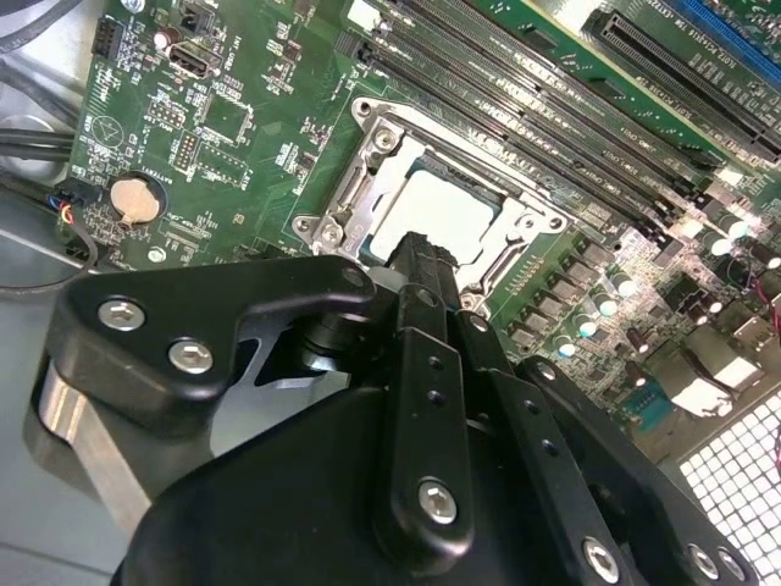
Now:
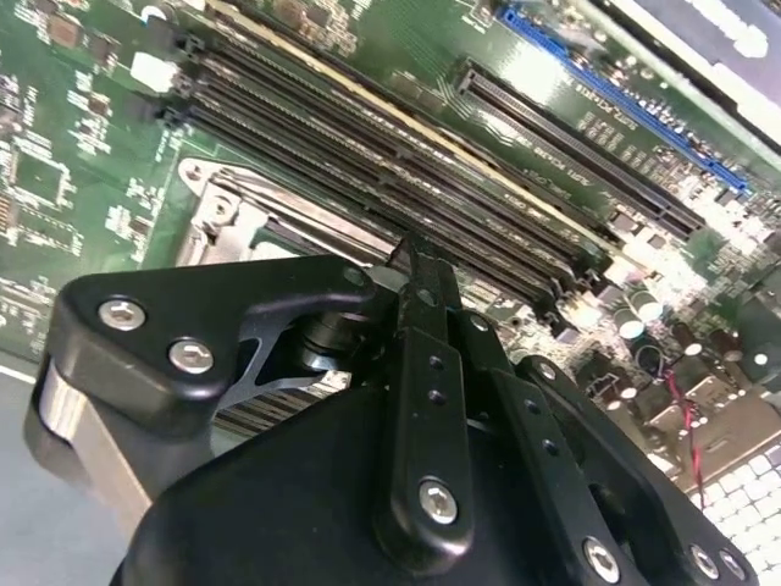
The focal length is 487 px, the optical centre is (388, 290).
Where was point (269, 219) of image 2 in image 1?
[425, 150]
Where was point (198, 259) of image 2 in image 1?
[356, 189]
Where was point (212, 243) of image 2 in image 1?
[371, 174]
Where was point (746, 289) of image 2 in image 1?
out of view
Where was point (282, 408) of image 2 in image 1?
hidden
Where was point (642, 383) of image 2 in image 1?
[726, 300]
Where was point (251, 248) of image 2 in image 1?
[407, 177]
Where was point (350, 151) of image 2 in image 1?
[499, 90]
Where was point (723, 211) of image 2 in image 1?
out of view
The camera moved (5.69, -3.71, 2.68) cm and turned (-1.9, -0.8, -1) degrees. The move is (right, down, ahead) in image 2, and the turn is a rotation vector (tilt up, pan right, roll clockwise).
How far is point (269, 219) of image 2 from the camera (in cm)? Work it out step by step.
Match in image 1: (425, 150)
Lens distortion: small
With the camera's turn undone = (425, 150) rotated by (1.9, 0.8, 1) degrees = (435, 133)
Disparity in x = 435 - 269 = 166 px
Pixels from centre = 435 - 388 = 47 px
Depth = (focal length * move right - pixels from centre * move ahead) / disparity = (487 * 5.69 - 47 * 2.68) / 166 = (2771.03 - 125.96) / 166 = 2645.07 / 166 = 15.9 cm
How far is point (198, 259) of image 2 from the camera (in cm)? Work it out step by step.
Match in image 1: (356, 189)
Lens distortion: small
With the camera's turn undone = (356, 189) rotated by (1.9, 0.8, 1) degrees = (365, 172)
Disparity in x = 365 - 198 = 167 px
Pixels from centre = 365 - 388 = -23 px
Depth = (focal length * move right - pixels from centre * move ahead) / disparity = (487 * 5.69 - (-23) * 2.68) / 167 = (2771.03 - (-61.64)) / 167 = 2832.67 / 167 = 17.0 cm
